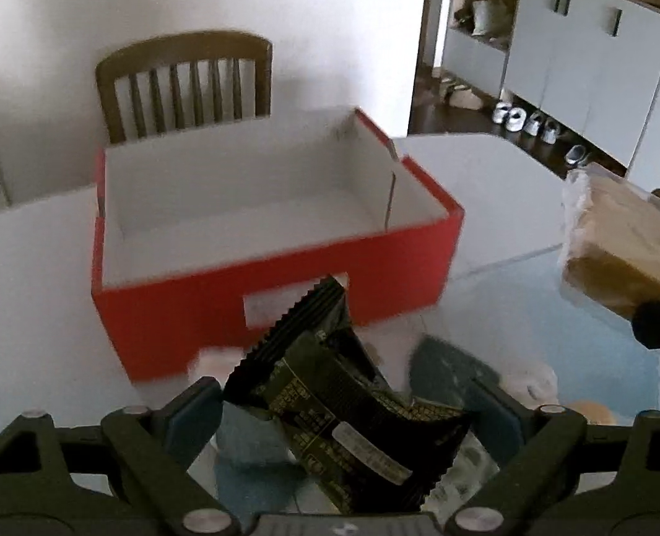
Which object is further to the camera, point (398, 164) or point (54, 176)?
point (54, 176)

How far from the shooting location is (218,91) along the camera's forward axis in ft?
3.754

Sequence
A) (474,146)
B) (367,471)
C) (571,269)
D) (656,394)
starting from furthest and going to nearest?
(474,146)
(656,394)
(571,269)
(367,471)

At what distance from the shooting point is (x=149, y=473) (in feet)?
0.236

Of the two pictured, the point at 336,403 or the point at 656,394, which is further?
the point at 656,394

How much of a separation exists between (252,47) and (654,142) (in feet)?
5.843

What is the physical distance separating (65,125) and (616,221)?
1260mm

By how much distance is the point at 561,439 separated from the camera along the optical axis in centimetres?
8.0

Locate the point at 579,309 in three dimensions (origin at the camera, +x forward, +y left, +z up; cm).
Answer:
(42.3, -25.4, -4.2)

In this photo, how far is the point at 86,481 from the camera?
0.274 meters

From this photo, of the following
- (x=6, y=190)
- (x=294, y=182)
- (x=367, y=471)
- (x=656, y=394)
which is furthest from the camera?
(x=6, y=190)

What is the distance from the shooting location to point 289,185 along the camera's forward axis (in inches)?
20.49

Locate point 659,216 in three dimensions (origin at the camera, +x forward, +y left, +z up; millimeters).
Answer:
(179, -156, 25)

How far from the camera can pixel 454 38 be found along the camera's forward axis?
9.068 feet

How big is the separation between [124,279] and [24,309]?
4.77 inches

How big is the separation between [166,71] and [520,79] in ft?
6.830

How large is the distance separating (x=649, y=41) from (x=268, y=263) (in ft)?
7.038

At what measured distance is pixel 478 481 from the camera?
26.8 cm

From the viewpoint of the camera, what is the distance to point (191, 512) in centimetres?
6.1

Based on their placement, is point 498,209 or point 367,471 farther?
point 498,209

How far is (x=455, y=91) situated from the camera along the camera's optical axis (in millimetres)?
2611

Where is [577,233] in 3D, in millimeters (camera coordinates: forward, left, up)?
(163, -97, 14)

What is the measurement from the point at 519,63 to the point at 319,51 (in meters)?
1.667
